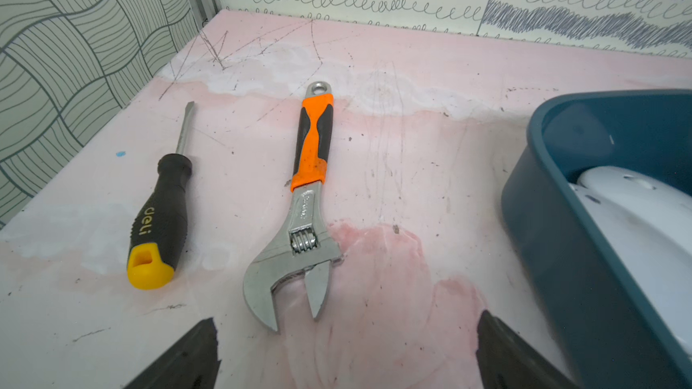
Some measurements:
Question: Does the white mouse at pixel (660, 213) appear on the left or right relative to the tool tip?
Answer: right

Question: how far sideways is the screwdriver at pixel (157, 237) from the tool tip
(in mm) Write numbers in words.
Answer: one hundred four millimetres left

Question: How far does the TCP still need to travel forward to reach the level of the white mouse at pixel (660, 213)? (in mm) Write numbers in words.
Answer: seventy-one millimetres

